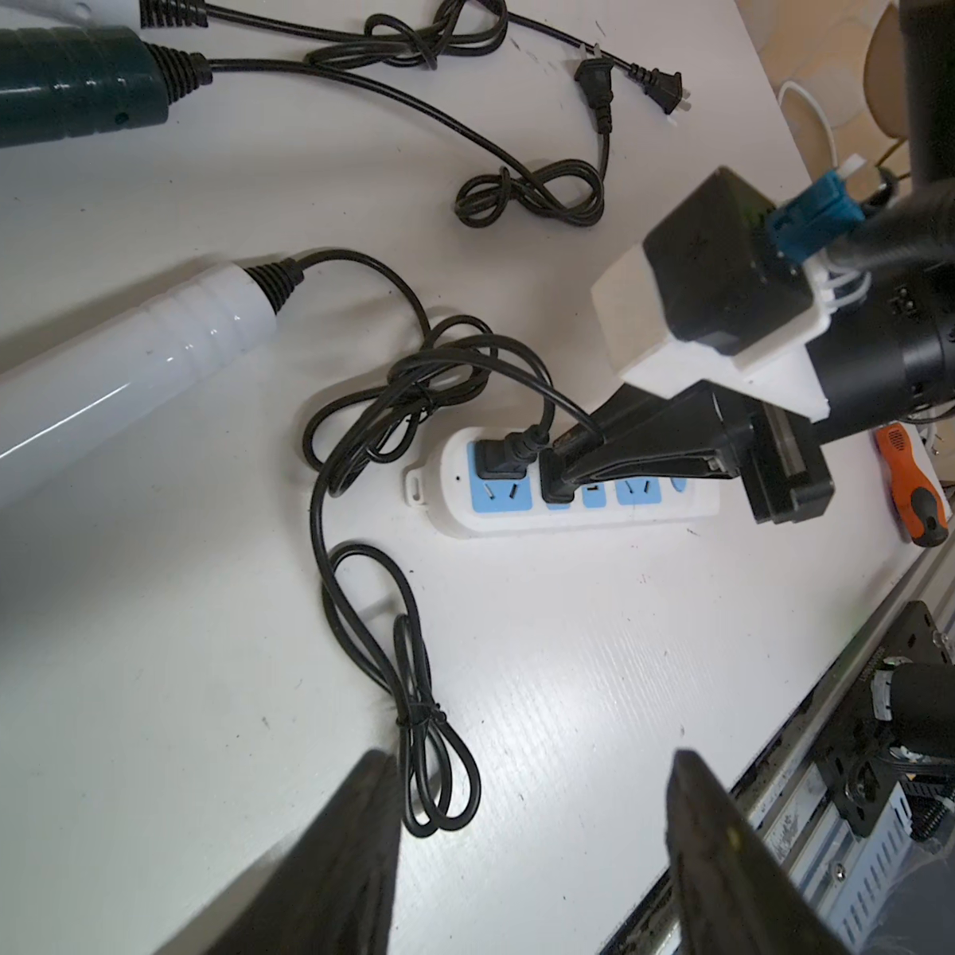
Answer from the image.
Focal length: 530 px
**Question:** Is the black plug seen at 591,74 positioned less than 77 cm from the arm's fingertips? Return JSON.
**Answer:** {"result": true}

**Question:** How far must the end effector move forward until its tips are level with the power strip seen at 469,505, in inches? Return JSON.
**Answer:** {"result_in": 6.5}

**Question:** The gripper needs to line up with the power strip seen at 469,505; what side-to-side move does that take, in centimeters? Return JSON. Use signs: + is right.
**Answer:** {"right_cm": -3.1}

